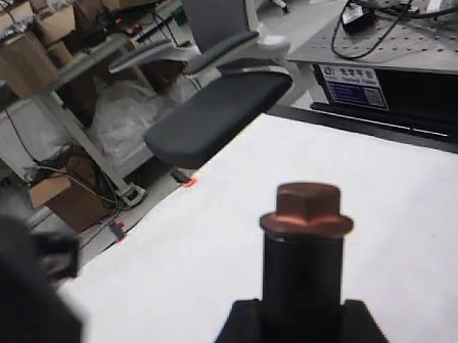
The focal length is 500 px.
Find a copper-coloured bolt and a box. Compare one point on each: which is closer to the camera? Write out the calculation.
Copper-coloured bolt: pixel (308, 210), depth: about 10.7 cm
Box: pixel (21, 61), depth: about 183.1 cm
Comparison: 10.7 < 183.1
Closer: copper-coloured bolt
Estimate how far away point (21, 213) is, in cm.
280.9
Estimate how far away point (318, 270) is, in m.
0.107
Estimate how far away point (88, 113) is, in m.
2.441
